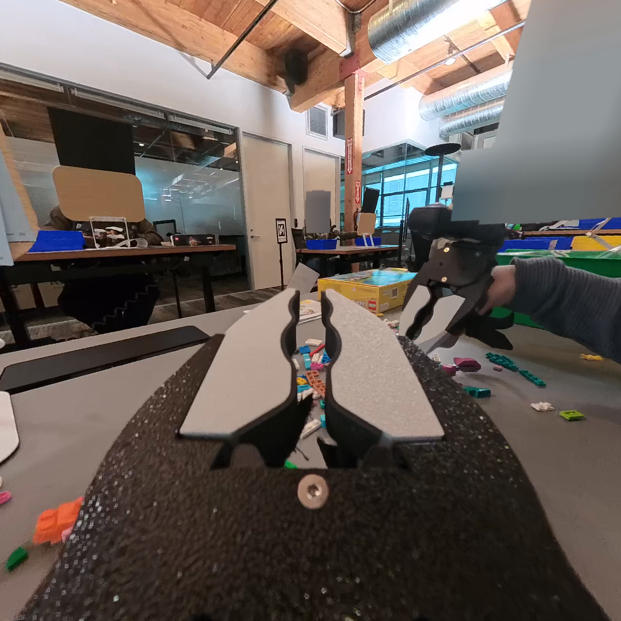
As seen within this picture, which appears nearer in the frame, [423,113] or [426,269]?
[426,269]

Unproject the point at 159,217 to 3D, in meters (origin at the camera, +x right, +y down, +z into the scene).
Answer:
(-1.948, -1.207, 3.371)

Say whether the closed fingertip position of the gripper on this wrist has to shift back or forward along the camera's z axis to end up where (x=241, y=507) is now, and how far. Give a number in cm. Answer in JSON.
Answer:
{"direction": "back", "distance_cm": 9.7}

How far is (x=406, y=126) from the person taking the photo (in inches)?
171.47

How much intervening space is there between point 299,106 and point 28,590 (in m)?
5.277

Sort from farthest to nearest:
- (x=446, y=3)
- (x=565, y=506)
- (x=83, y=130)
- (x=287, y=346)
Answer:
(x=446, y=3) > (x=83, y=130) > (x=565, y=506) > (x=287, y=346)

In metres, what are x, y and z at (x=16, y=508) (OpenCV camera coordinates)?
(-0.192, 0.129, 0.170)

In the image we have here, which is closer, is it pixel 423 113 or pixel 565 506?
pixel 565 506

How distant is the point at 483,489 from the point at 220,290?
440.5 centimetres

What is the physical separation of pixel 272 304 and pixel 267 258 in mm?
4606

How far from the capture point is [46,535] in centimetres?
14.6

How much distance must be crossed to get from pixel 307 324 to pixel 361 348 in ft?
1.420

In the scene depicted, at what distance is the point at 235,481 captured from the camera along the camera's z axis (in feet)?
0.167

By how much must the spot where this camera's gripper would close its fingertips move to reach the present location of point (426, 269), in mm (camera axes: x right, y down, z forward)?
(150, -43, 193)

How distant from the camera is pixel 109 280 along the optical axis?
144.8cm

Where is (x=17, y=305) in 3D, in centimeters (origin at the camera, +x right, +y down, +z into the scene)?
(-155.6, -2.5, 138.3)

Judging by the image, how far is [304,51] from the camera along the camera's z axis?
3.741 metres

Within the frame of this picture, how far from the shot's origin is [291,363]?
8.4 cm

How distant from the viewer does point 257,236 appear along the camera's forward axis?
4.366m

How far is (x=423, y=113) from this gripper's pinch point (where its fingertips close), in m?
5.761

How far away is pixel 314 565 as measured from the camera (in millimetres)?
41

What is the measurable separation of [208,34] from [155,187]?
199.0 centimetres

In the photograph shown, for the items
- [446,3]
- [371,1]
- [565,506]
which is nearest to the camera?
[565,506]

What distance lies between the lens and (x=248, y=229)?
412.6cm

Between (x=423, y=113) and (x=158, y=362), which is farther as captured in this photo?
(x=423, y=113)

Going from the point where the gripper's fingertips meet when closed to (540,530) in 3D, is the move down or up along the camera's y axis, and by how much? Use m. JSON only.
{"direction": "down", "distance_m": 0.050}

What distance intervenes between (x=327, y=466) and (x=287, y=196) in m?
4.907
